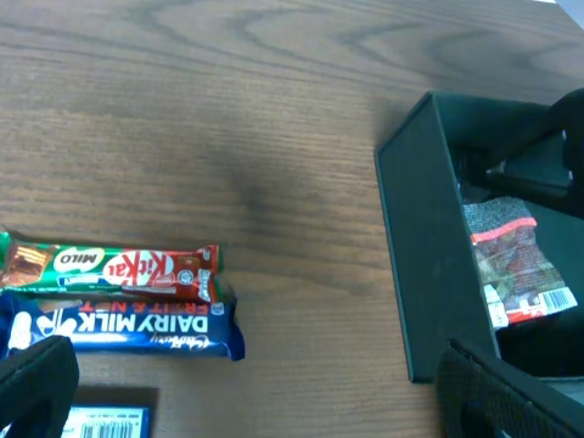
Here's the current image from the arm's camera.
- depth reading for the barcode packet at pixel (111,420): 202mm
- depth reading for the Dairy Milk bar at pixel (111,326): 224mm
- depth reading for the KitKat bar at pixel (111,262): 235mm
